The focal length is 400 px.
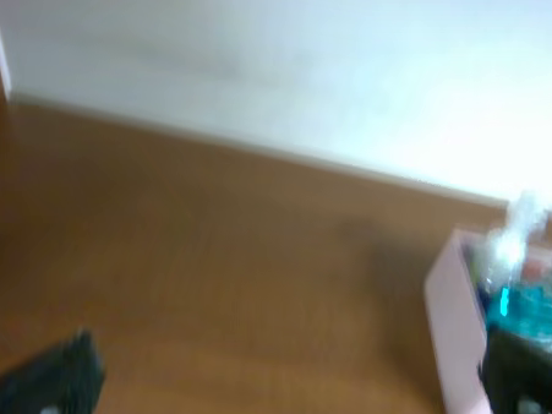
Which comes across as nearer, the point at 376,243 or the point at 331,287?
the point at 331,287

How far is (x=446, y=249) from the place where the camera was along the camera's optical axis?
0.46 meters

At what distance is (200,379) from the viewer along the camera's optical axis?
0.35 m

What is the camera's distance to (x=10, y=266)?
414mm

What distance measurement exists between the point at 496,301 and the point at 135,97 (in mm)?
665

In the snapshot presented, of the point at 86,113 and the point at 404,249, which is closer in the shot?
the point at 404,249

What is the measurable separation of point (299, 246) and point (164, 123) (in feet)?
1.34

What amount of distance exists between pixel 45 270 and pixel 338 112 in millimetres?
496

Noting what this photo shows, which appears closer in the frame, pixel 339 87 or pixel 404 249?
pixel 404 249

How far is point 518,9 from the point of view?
1.794ft

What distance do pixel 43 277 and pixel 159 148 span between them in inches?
10.73

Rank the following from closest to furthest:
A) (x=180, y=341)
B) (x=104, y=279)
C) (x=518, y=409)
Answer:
(x=518, y=409)
(x=180, y=341)
(x=104, y=279)

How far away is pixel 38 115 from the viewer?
64.2 centimetres

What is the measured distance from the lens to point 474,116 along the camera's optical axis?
65.2cm

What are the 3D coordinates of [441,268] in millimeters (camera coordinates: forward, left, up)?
(458, -195, -73)

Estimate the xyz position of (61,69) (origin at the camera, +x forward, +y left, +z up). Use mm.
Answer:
(730, 384, 248)

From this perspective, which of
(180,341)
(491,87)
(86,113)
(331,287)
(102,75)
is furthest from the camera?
(102,75)

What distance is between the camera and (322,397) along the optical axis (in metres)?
0.35

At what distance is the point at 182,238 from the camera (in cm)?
48.2

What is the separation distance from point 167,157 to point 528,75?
0.57m

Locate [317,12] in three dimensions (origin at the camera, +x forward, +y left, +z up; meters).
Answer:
(0.598, -0.063, 0.293)

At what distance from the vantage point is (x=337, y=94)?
0.67 meters

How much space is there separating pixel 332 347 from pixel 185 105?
51.7 centimetres
